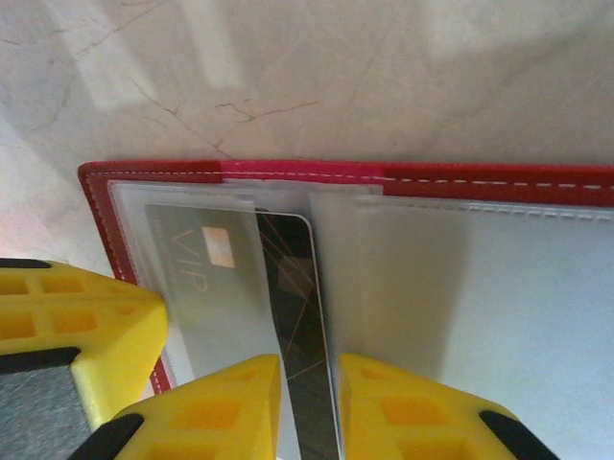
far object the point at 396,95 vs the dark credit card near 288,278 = The dark credit card near 288,278.
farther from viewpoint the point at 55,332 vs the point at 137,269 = The point at 137,269.
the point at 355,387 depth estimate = 3 in.
